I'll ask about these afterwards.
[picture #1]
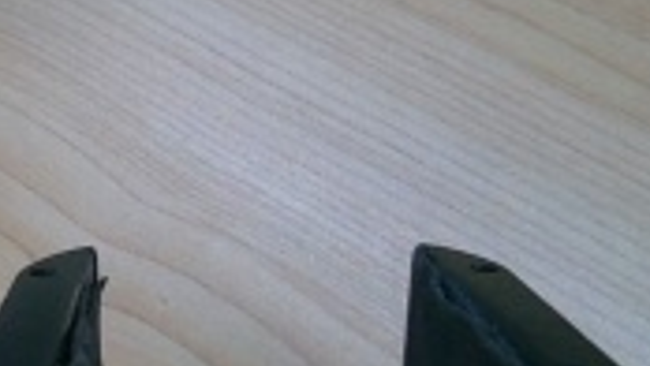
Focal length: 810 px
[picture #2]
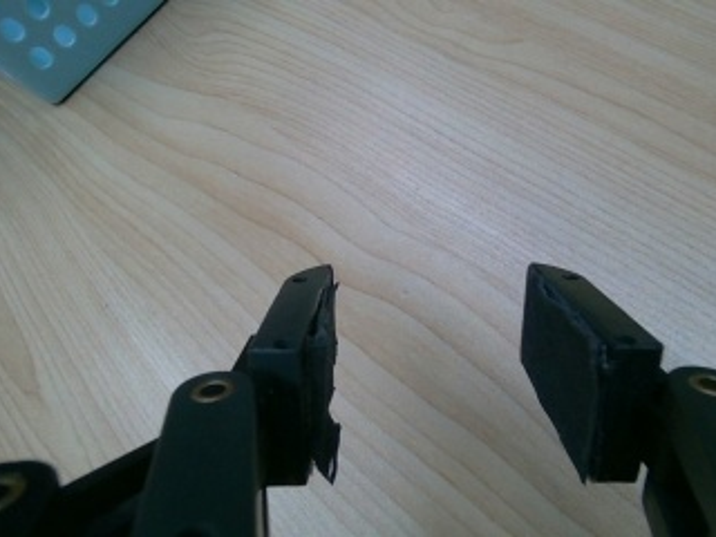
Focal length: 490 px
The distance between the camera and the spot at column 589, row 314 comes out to 75 millimetres.
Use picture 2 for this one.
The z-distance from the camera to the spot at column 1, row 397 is 191 millimetres.
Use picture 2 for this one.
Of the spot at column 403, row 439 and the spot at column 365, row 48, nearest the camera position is the spot at column 403, row 439.
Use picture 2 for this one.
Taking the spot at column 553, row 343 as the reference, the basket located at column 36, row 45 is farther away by 148 millimetres.
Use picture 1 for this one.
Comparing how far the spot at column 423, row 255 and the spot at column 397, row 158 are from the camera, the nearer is the spot at column 423, row 255.
